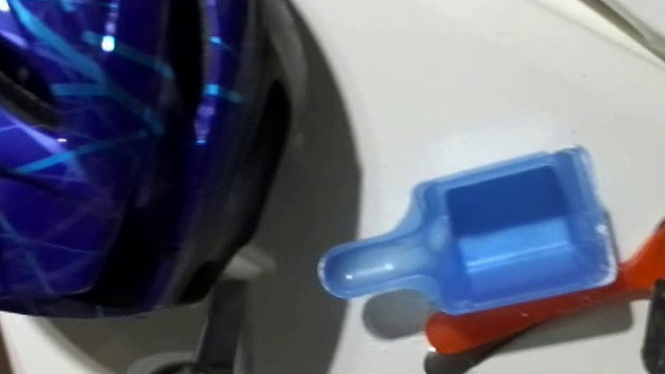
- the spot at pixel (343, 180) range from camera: 377 mm.
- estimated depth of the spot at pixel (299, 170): 380 mm.
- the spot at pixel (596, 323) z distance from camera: 369 mm.
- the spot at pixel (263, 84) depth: 288 mm.
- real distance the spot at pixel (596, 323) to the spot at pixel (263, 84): 207 mm.
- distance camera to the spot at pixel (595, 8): 379 mm.
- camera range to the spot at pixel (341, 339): 388 mm.
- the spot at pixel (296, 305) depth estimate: 390 mm.
